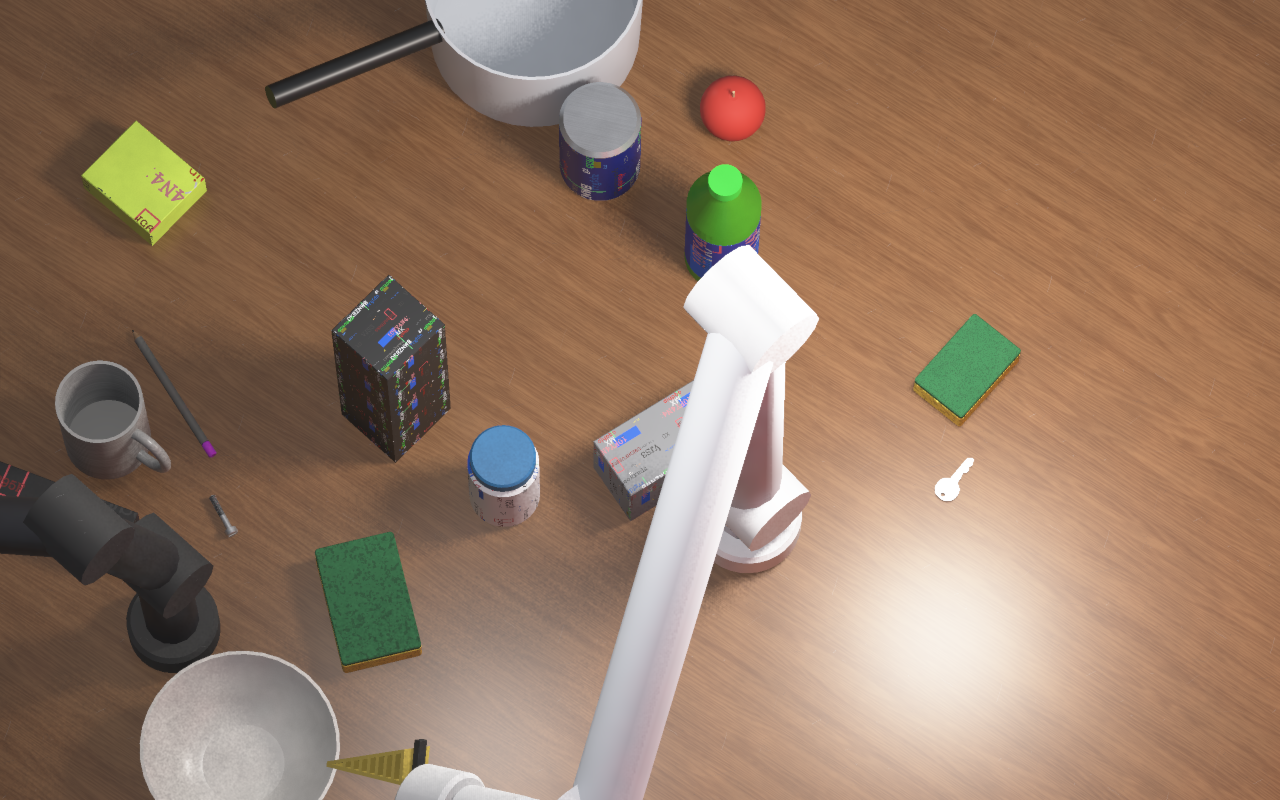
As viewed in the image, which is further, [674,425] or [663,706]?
[674,425]

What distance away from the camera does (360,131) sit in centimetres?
518.9

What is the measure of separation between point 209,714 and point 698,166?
68.1 centimetres

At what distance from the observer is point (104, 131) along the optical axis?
5187 mm

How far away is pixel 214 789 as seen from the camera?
4969mm

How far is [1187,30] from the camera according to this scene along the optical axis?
5.23 meters

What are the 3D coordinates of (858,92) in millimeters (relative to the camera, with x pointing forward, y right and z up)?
(5206, 201, 282)

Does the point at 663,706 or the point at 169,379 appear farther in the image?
the point at 169,379

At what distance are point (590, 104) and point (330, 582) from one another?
0.49 m

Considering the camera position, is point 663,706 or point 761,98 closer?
point 663,706

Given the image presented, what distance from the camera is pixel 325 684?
16.427ft

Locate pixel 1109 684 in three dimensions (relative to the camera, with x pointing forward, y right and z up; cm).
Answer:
(501.2, 41.5, -25.2)

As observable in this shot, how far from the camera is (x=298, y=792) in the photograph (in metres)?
4.96

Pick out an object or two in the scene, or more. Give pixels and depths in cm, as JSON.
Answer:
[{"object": "can", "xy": [600, 141], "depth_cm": 506.8}, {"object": "jar", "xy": [503, 476], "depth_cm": 496.2}]

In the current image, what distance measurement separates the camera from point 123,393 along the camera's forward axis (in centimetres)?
506.7

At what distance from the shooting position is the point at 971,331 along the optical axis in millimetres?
5096

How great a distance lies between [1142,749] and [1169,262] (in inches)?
18.21

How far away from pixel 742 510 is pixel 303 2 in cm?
67.8
